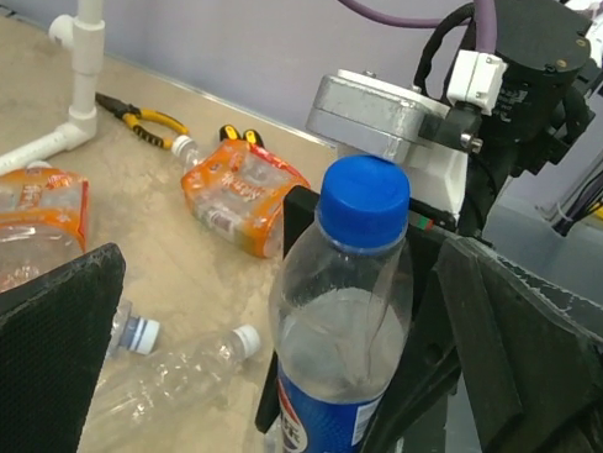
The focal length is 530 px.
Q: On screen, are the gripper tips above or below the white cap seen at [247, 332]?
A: Above.
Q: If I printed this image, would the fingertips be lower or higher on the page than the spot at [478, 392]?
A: Higher.
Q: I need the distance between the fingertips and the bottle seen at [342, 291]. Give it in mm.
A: ~47mm.
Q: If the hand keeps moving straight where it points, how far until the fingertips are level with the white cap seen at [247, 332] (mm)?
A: ~146mm.
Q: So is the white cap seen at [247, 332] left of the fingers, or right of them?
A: Left.
